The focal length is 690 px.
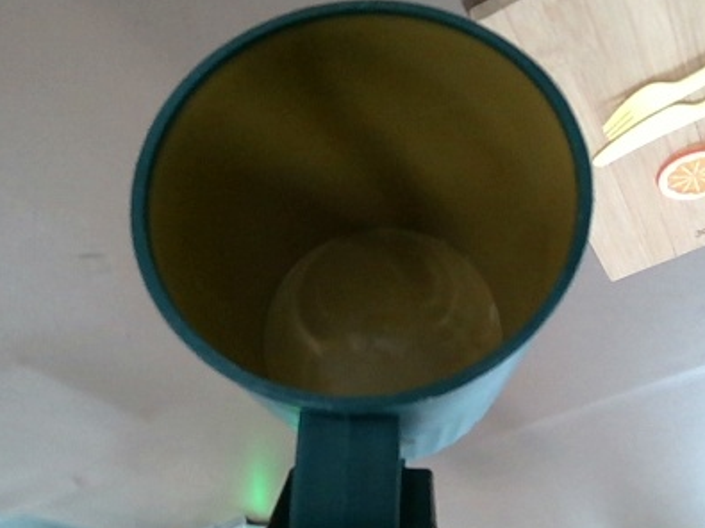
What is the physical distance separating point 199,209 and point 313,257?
2.47 inches

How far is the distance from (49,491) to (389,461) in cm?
94.0

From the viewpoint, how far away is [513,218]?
6.64 inches

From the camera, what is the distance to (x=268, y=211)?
18.1cm

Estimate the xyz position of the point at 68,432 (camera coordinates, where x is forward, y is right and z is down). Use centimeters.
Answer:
(81.0, -32.3, 19.3)

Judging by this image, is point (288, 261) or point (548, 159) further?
point (288, 261)

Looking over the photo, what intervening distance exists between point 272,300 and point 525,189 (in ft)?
0.29

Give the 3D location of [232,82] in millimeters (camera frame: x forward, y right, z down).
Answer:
(144, -24, -37)

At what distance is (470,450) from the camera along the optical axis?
952 millimetres

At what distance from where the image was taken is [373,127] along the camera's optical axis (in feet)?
0.56

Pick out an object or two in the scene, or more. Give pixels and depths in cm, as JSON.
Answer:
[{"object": "cup", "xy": [361, 220], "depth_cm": 20.9}]

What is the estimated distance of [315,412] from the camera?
0.12 meters

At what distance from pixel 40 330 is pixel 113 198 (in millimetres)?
195

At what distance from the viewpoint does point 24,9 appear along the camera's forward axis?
0.41 m

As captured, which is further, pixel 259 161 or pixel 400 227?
pixel 400 227

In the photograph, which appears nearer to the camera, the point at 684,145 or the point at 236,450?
the point at 684,145

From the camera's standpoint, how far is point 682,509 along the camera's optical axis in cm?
126.2

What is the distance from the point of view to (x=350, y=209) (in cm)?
20.2
